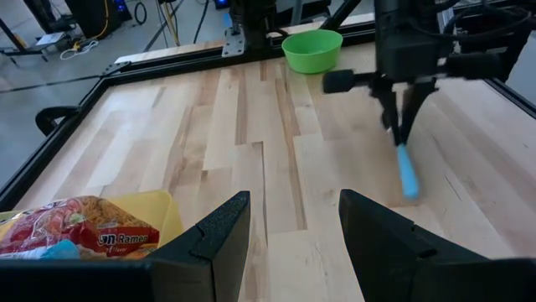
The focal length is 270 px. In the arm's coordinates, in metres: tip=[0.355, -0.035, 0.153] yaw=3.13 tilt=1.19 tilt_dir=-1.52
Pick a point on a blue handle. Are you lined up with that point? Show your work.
Blue handle: at (408, 176)
Going straight down, the gripper lands: below the image
Gap right in the image ≈ 0.123 m
Gap up in the image ≈ 0.140 m
Image right, in the arm's axes = (cos(yaw), sin(yaw)) = (cos(3.13), sin(3.13)) = (-1.000, 0.012)
Image up, in the arm's axes = (-sin(yaw), cos(yaw)) = (-0.012, -1.000)
Move = gap right · image right + gap up · image up = 0.123 · (-1.000, 0.012) + 0.140 · (-0.012, -1.000) = (-0.125, -0.139) m
New position = tip + move = (0.355, -0.035) + (-0.125, -0.139) = (0.230, -0.174) m
Distance to move = √((-0.125)² + (-0.139)²) = 0.187 m
Lined up (within 0.02 m)? 0.187 ≥ 0.02, so no
